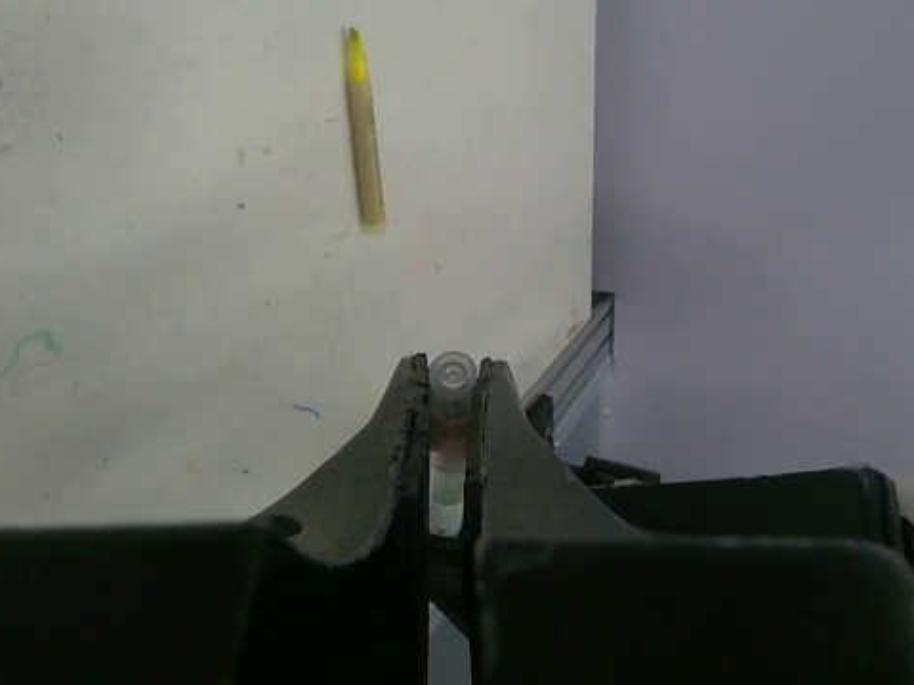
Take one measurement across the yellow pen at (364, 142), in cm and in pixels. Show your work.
Actual size ≈ 10.5 cm
Edge pixels: (353, 29), (374, 232)
Apparent size = √((374 - 353)² + (232 - 29)²) = 204 px
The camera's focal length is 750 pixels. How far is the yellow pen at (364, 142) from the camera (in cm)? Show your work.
Distance = focal length × actual size / apparent size = 750 × 10.5 / 204 = 38.6 cm
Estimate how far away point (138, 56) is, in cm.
26.0
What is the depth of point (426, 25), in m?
0.43
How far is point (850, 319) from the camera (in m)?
0.73
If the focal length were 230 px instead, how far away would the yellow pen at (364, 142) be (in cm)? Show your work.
Distance = focal length × actual size / apparent size = 230 × 10.5 / 204 = 11.8 cm
